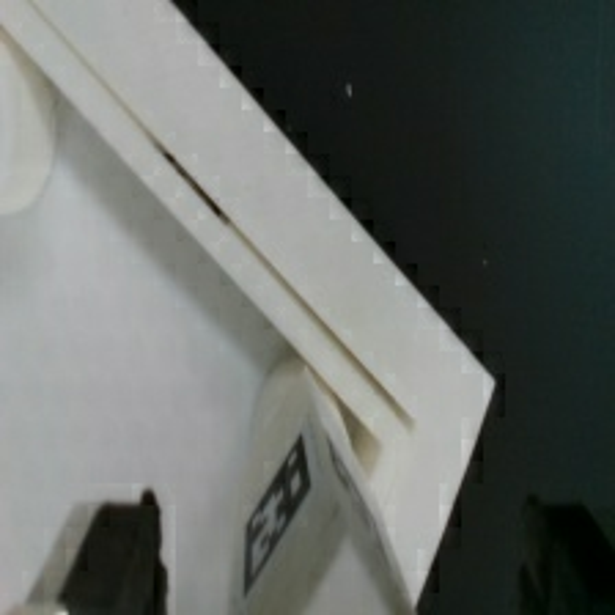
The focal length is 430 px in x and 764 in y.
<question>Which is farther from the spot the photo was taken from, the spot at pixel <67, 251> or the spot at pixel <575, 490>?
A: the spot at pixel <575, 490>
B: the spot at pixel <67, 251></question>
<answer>A</answer>
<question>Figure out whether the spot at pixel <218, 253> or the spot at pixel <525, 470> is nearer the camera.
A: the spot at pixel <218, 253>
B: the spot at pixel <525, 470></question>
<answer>A</answer>
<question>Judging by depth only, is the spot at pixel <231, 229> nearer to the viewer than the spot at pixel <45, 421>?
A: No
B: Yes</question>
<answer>B</answer>
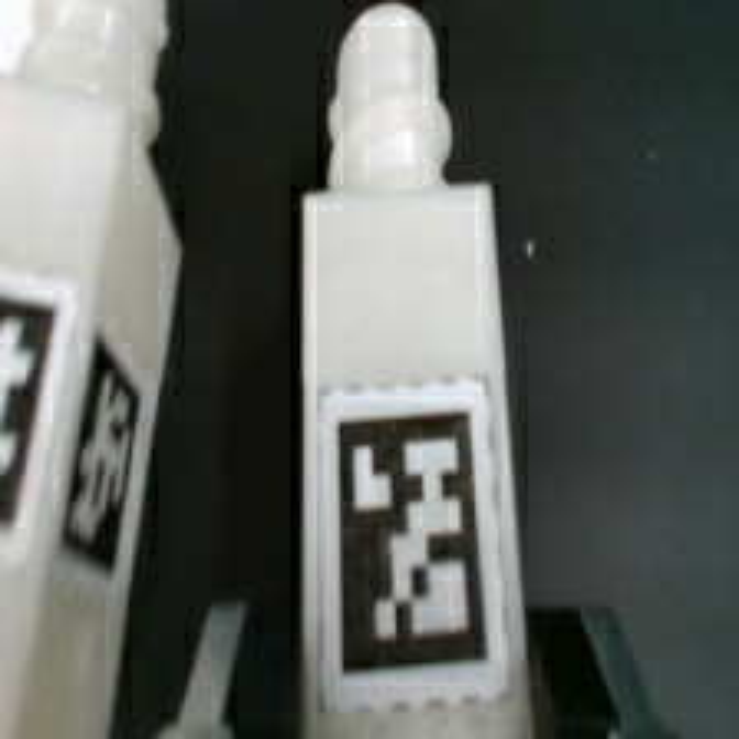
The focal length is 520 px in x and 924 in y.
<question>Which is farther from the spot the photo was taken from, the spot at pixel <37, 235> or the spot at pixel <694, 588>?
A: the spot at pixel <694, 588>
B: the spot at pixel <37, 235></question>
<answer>A</answer>
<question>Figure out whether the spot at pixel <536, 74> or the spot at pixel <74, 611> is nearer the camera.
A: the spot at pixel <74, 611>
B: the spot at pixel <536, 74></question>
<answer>A</answer>
